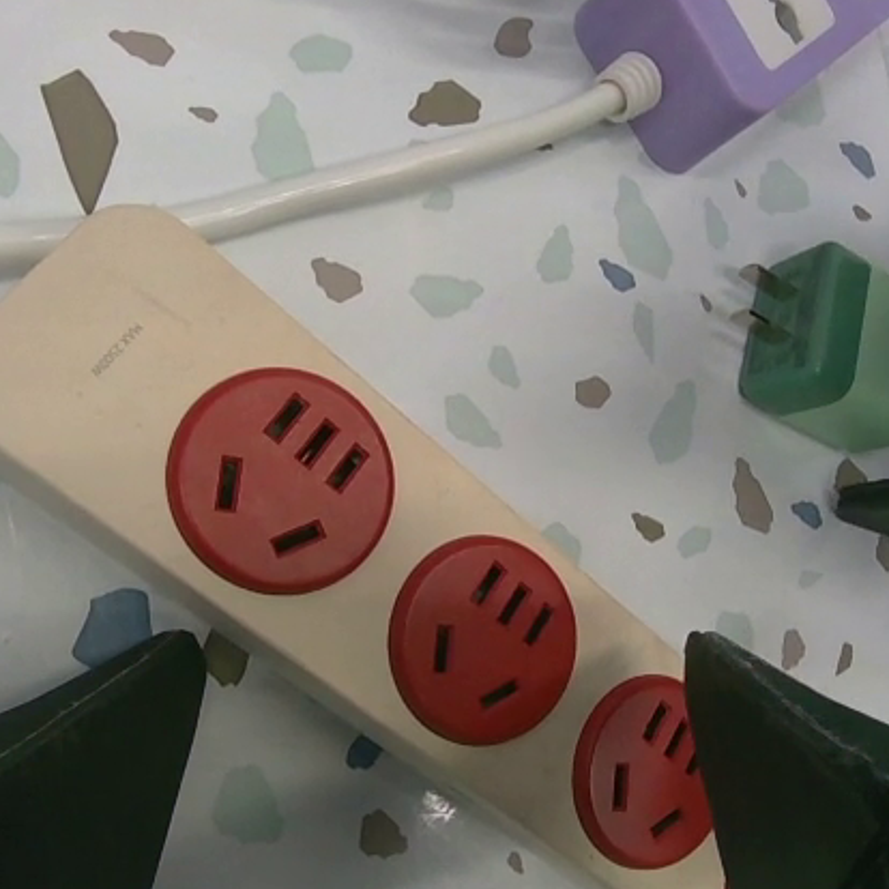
From the camera's view, which side of the cream power strip seen at column 136, row 387 should you push, right or left, to slide it toward the purple plastic power strip seen at column 722, row 84? left
If a plan requires the purple plastic power strip seen at column 722, row 84 to be right of the gripper in the camera view, is that requirement met? yes
If the cream power strip seen at column 136, row 387 and the green charger plug were lined up directly in front of the lens without changing how far each is from it, which would stay fully visible, the green charger plug or the cream power strip seen at column 136, row 387? the cream power strip
If someone wrongly assumed the green charger plug and the cream power strip seen at column 136, row 387 were equally far from the camera, would they overestimate or underestimate how big the cream power strip seen at column 136, row 387 is compared with the green charger plug? overestimate
If the arm must grab whichever item is horizontally nearer the right edge of the image, which does it take, the green charger plug or the cream power strip seen at column 136, row 387? the green charger plug
If your eyes travel down the frame, which of the purple plastic power strip seen at column 722, row 84 or the green charger plug is the final one they meet? the green charger plug
